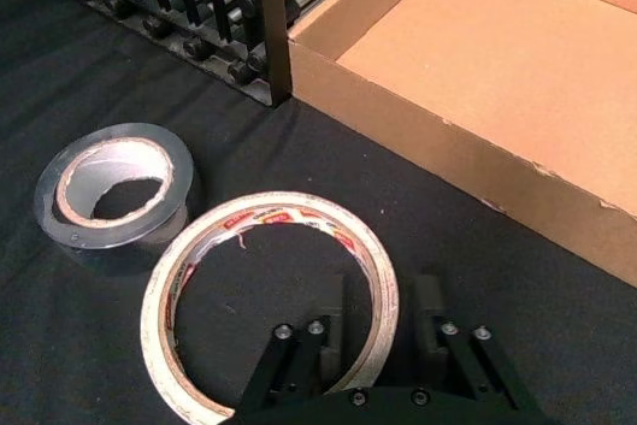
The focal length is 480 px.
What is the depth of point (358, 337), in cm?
17.8
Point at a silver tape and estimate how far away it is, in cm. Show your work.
Location: (123, 153)
Endpoints: (68, 255), (168, 131)
Apparent size = √((168 - 68)² + (255 - 131)²) = 159 px
Real size ≈ 6.1 cm
Distance = focal length × real size / apparent size = 480 × 6.1 / 159 = 18.4 cm
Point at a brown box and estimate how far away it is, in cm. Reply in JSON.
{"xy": [546, 63], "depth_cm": 27.6}
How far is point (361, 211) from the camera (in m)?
0.210
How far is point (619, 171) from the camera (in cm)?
22.8
